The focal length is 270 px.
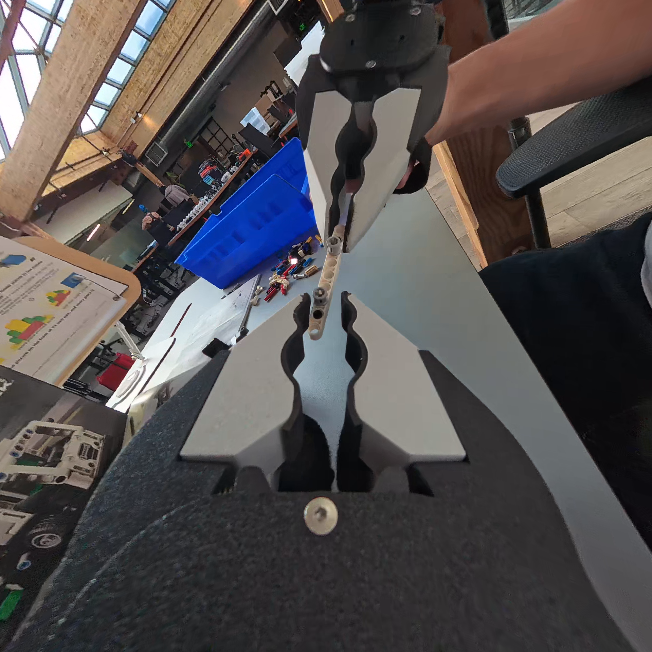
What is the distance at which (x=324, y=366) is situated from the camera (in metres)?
0.238

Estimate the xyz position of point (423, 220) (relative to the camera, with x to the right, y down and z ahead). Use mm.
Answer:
(99, -107, 278)

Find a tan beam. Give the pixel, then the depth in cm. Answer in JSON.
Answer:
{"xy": [328, 275], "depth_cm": 14.9}

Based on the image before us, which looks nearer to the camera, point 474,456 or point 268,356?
point 474,456

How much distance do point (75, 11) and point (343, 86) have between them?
19.934ft

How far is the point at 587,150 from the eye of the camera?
0.261m

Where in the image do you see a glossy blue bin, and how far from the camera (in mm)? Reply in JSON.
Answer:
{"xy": [247, 229], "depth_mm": 479}

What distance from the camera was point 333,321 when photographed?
27.1cm

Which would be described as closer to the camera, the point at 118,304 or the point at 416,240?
the point at 416,240

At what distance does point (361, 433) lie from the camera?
7.0cm

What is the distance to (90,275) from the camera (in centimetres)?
52.3

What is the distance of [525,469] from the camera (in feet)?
0.201

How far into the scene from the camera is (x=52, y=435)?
0.340m

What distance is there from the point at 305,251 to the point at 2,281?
1.713ft

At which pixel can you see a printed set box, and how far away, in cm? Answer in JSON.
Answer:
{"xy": [42, 476], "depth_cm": 32.1}

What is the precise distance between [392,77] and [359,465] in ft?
0.768

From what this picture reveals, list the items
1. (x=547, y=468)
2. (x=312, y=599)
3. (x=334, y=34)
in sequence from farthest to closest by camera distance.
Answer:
(x=334, y=34), (x=547, y=468), (x=312, y=599)

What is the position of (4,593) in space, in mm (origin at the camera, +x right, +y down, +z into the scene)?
(-322, 267, 273)

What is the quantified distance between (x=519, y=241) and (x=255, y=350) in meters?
1.030

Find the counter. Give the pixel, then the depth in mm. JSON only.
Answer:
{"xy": [405, 282], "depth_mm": 239}

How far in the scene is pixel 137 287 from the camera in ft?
1.802
